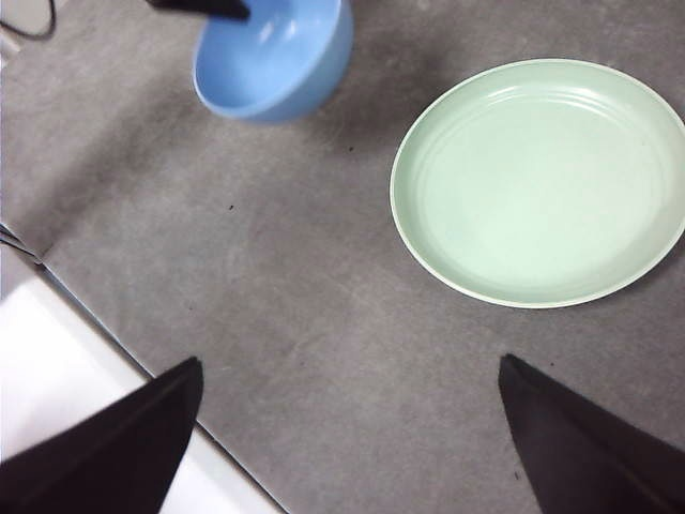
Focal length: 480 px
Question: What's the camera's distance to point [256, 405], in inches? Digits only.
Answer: 14

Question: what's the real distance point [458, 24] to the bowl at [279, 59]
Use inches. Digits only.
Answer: 7

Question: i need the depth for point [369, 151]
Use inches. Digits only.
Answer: 17

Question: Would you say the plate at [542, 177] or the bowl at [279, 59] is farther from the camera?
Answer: bowl

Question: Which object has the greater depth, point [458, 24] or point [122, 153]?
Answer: point [122, 153]

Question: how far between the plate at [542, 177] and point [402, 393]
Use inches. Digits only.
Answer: 7

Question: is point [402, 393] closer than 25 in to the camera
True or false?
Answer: True.

